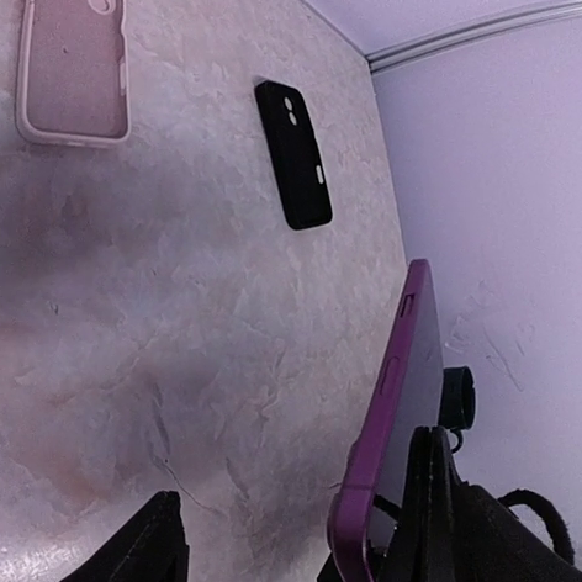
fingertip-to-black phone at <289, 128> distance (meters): 0.395
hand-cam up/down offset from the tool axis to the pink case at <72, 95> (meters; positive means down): -0.101
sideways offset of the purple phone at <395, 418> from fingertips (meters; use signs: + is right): 0.020
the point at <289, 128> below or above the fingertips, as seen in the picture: above
